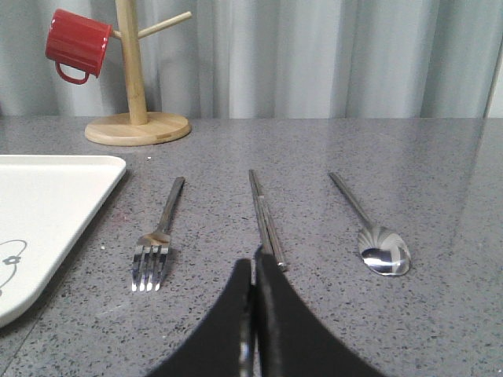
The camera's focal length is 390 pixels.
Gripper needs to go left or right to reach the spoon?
right
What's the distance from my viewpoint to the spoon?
29.2 centimeters
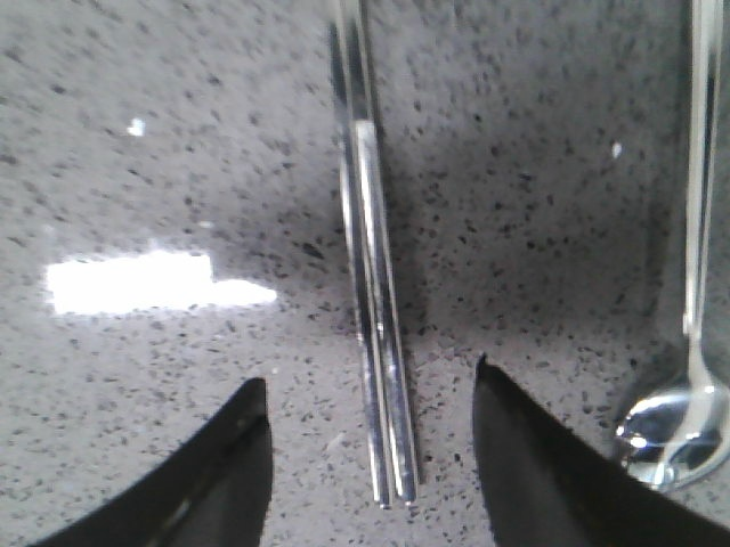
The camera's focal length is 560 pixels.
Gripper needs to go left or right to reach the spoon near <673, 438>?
right
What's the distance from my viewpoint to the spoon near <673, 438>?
16.8 centimeters
